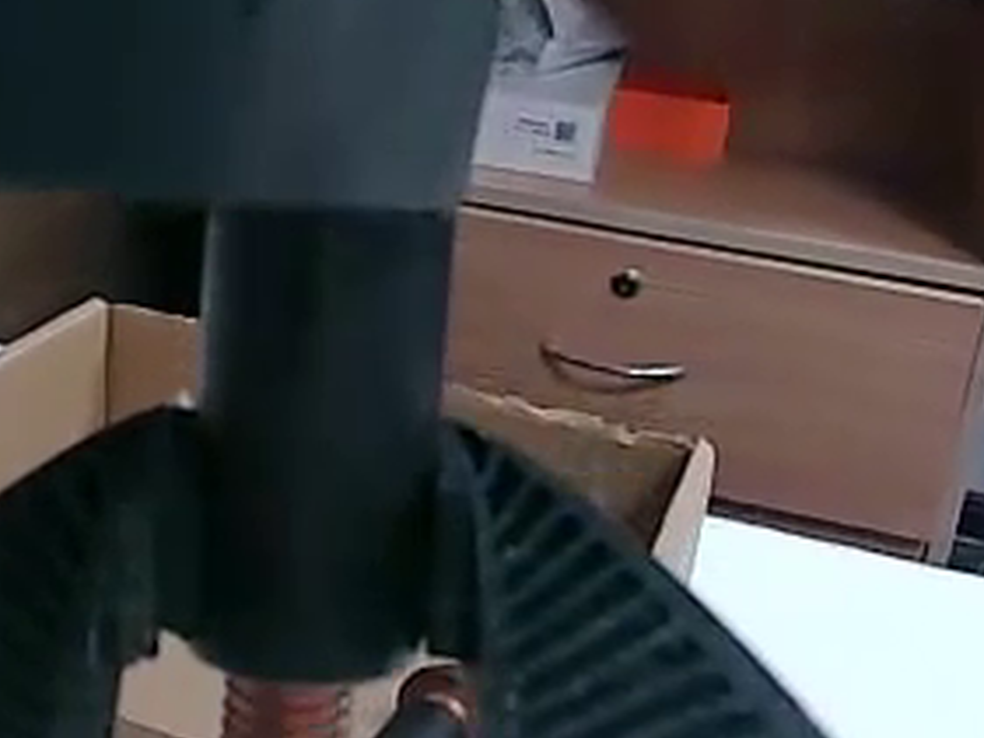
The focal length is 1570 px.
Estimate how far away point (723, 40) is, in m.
1.35
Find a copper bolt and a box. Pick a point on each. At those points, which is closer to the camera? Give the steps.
Copper bolt: at (285, 736), depth ≈ 12.5 cm
Box: at (541, 124), depth ≈ 120.2 cm
Depths: 12.5 < 120.2
Closer: copper bolt
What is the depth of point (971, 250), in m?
1.13
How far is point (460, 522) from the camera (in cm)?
12.2
